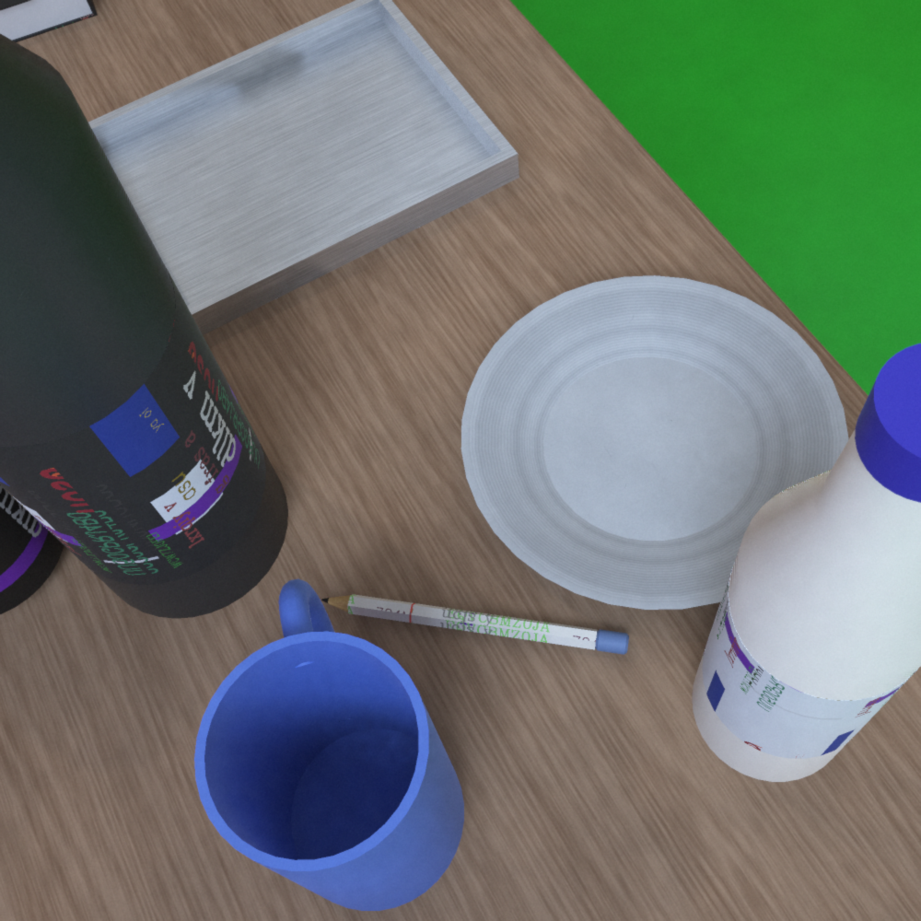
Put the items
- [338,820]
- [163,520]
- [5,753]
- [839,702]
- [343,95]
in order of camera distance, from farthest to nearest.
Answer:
[343,95]
[5,753]
[338,820]
[163,520]
[839,702]

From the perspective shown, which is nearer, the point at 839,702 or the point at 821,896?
the point at 839,702

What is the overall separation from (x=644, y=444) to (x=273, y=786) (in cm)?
21.4

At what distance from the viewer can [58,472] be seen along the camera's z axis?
34.2 centimetres

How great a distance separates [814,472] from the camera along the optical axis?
451mm

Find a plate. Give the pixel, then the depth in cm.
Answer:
(644,436), 47.9 cm

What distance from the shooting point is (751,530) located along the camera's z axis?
0.305 meters

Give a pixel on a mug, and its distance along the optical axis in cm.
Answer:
[330, 765], 42.3 cm

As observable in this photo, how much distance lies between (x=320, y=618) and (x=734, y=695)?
0.151m

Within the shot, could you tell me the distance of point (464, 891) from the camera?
0.401 metres

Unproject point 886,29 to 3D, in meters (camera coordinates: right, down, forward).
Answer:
(0.562, -0.568, 1.416)

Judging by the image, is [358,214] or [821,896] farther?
[358,214]

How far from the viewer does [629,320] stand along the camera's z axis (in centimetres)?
50.0

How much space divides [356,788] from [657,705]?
0.123m

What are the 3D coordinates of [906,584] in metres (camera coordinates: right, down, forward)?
(0.109, 0.030, 0.262)

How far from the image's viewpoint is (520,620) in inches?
17.33

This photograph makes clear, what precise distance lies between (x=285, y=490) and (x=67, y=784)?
0.497ft

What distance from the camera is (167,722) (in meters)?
0.442

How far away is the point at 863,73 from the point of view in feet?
4.540
